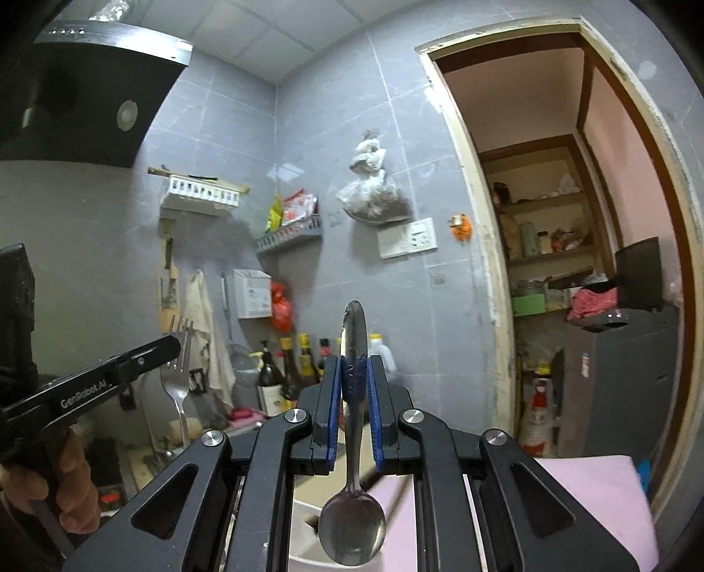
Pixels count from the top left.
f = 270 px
Measured from the camera, the fork located at x=176, y=387 is 0.159 metres away.
Depth-wise, the surface at x=565, y=335 exceeds the surface at x=204, y=313 by 0.331 metres.
Straight-line distance, the surface at x=167, y=455 to the fork located at x=176, y=387: 0.525 metres.
